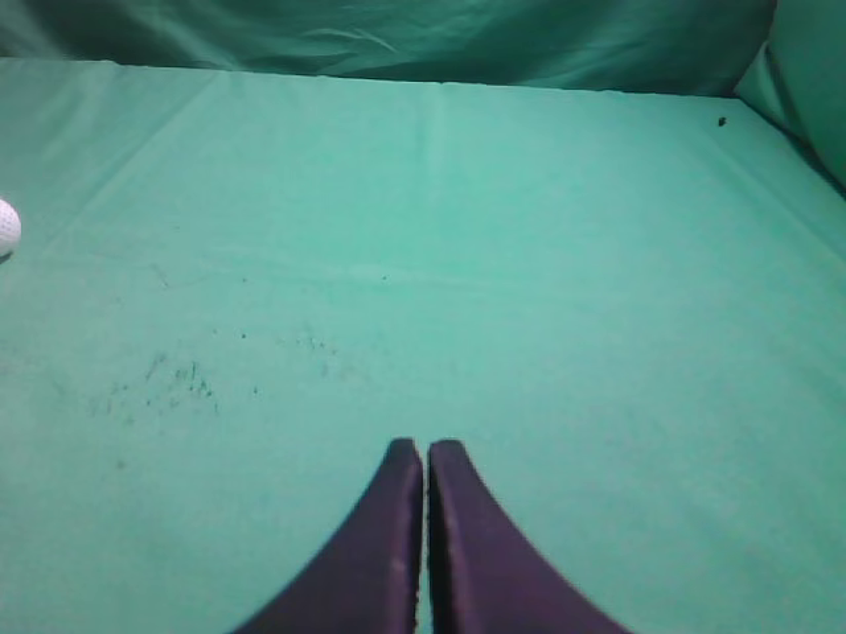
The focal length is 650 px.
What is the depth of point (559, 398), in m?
0.325
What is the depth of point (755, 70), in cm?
64.2
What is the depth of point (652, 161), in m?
0.543
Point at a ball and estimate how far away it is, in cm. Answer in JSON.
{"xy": [5, 227], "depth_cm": 40.1}
